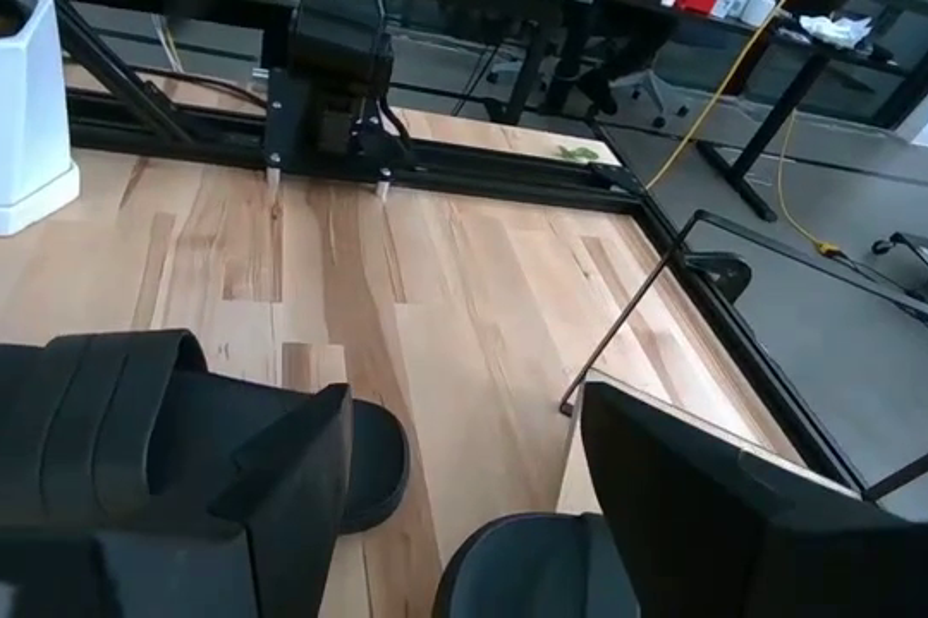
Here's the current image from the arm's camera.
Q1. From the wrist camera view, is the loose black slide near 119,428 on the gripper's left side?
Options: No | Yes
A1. Yes

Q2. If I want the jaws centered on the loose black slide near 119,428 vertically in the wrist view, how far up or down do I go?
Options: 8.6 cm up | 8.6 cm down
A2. 8.6 cm down

